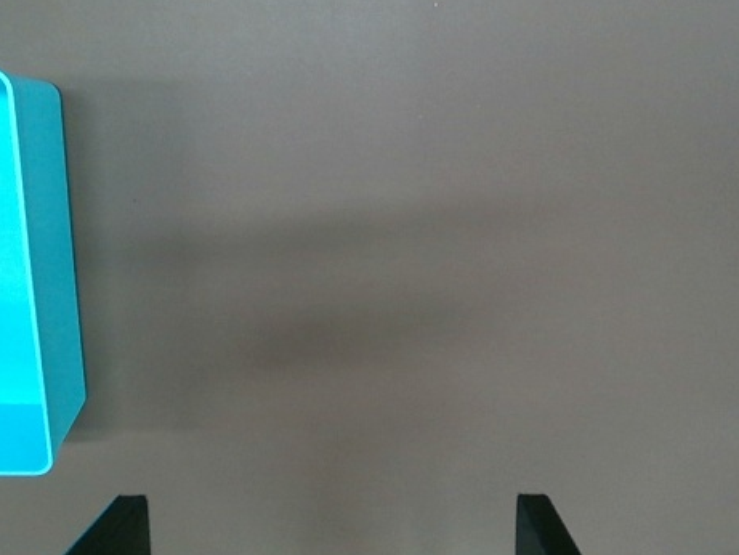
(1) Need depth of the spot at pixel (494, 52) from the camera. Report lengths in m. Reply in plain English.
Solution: In this image, the depth of the spot at pixel (494, 52) is roughly 0.471 m.
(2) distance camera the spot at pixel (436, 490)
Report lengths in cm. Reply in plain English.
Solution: The camera is separated from the spot at pixel (436, 490) by 60.2 cm.
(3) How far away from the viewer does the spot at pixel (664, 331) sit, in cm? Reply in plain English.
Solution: The z-distance from the camera to the spot at pixel (664, 331) is 56.2 cm.
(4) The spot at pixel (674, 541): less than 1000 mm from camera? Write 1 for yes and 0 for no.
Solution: 1
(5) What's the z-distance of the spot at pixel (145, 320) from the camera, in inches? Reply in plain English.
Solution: The z-distance from the camera to the spot at pixel (145, 320) is 20.7 in.
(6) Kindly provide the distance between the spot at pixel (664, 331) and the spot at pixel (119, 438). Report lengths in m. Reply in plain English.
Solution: A string stretched from the spot at pixel (664, 331) to the spot at pixel (119, 438) would measure 0.503 m.
